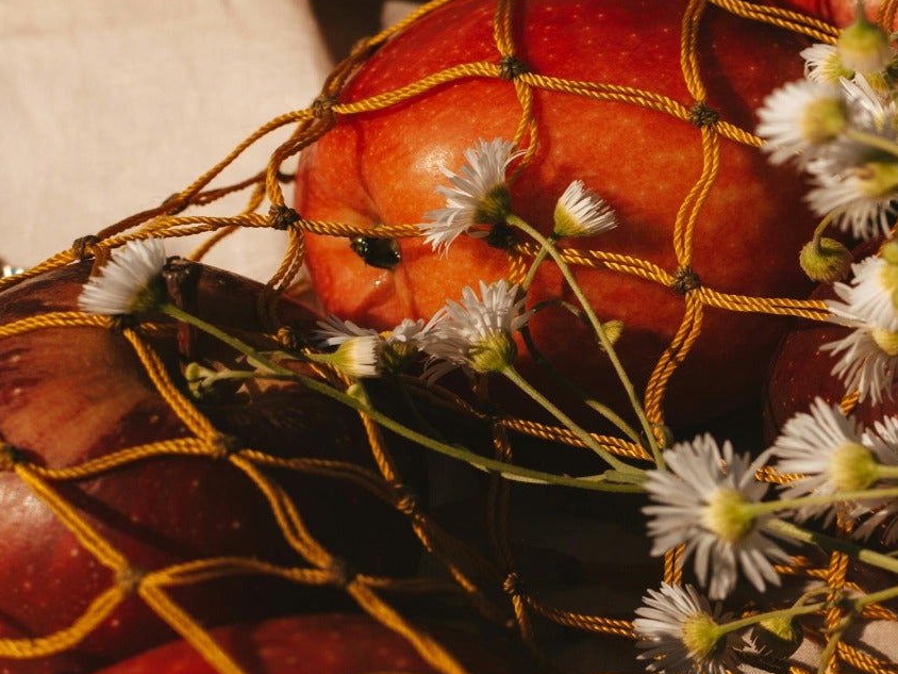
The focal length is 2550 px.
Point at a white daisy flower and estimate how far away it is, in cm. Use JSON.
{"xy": [714, 513], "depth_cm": 28.9}
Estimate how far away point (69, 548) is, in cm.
32.9
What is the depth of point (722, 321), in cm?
37.4
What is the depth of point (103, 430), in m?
0.34
